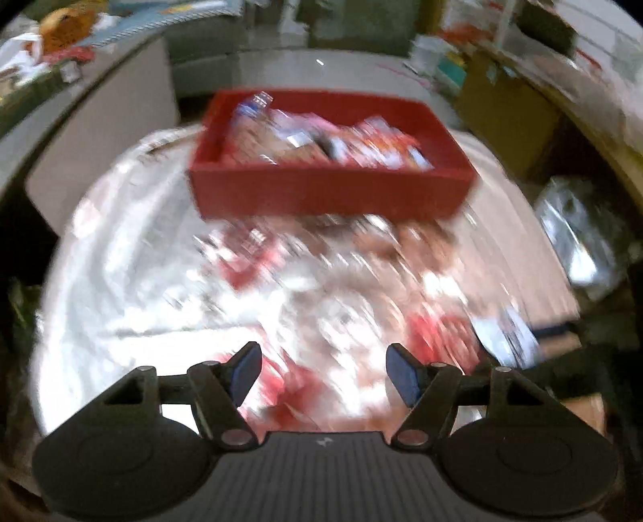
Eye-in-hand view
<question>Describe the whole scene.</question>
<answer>A black gripper with two blue-tipped fingers reaches over a shiny, silvery surface with clear and red plastic-wrapped items on it. Behind them sits a red open bin filled with colourful packets. Cluttered surfaces surround the area on the left and right.</answer>
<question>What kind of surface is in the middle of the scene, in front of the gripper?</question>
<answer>A shiny, silvery covered surface</answer>
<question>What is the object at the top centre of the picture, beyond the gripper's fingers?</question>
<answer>It is a red rectangular open bin holding several wrapped packets.</answer>
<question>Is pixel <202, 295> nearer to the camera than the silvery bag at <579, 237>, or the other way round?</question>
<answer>Closer: pixel <202, 295></answer>
